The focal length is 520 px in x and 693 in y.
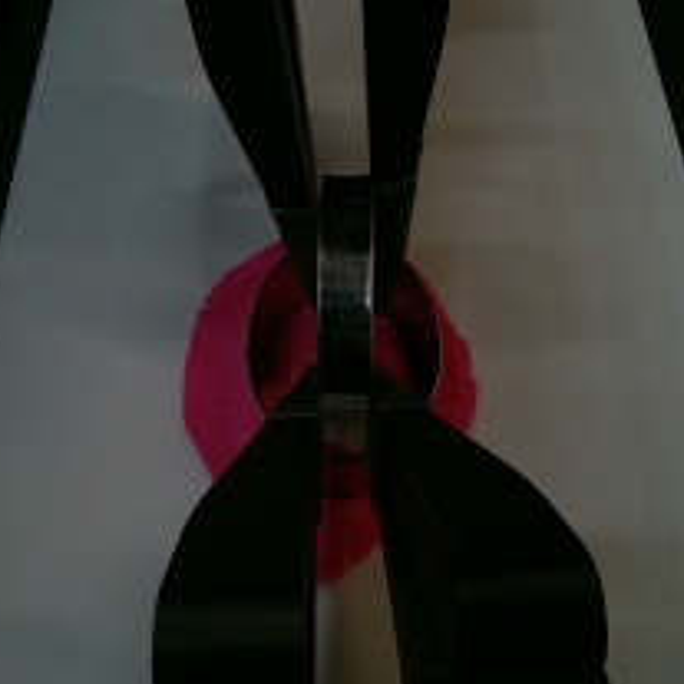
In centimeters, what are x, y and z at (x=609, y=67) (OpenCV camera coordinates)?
(9.1, -7.0, 18.1)

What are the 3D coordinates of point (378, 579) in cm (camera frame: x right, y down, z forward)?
(0.9, 4.7, 13.4)

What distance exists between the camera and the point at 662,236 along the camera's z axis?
0.164m

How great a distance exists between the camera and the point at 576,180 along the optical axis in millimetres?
170

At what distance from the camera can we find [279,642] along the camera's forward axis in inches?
2.75

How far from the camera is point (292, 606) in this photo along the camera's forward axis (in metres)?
0.074

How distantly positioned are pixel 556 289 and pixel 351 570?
0.290 feet

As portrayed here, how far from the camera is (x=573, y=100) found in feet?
0.585

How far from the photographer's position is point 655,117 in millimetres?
175

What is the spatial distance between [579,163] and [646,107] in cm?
2.8

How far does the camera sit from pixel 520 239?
0.541 ft

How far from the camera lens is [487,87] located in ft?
0.599

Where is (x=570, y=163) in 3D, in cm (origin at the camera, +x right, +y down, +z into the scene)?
(7.4, -4.3, 17.2)

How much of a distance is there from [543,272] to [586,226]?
1.9 cm

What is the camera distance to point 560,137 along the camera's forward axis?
0.573 ft
